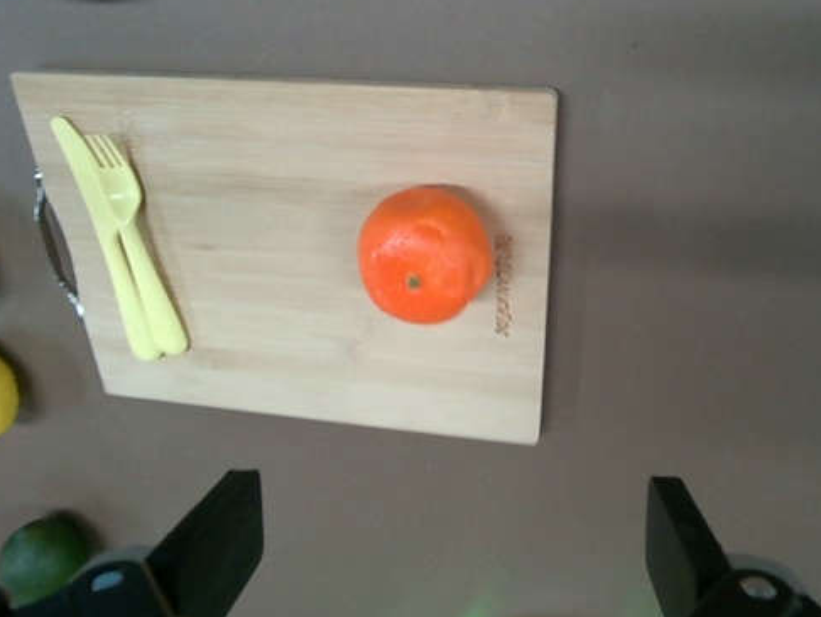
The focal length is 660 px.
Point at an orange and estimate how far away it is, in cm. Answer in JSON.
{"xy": [424, 254], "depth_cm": 34.4}
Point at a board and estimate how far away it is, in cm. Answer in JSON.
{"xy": [291, 190], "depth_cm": 39.8}
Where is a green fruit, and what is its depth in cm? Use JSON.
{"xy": [41, 551], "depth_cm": 55.6}
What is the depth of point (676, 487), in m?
0.142
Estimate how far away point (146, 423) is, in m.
0.519
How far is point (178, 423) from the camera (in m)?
0.514
